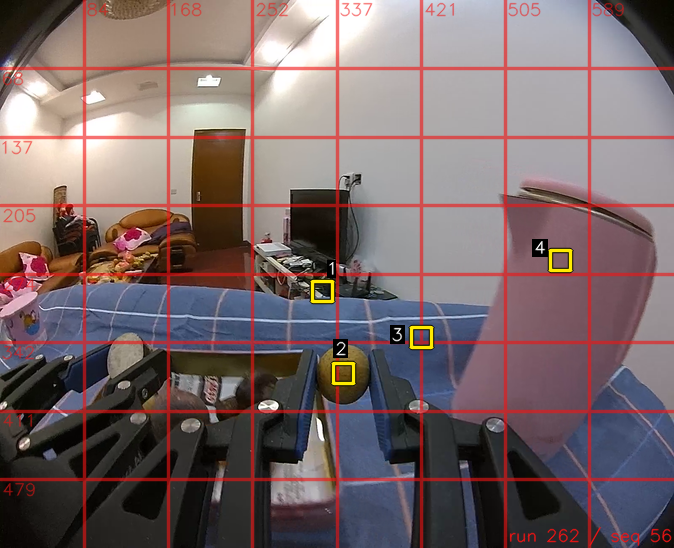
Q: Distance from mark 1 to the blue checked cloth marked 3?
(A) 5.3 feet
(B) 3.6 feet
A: B
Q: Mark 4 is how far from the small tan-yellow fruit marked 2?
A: 0.4 feet.
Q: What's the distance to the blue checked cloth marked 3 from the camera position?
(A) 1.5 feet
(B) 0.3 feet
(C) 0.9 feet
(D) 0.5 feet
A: C
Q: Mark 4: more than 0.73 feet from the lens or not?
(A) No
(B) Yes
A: A
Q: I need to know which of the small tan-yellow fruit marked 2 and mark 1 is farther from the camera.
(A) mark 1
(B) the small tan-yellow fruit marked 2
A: A
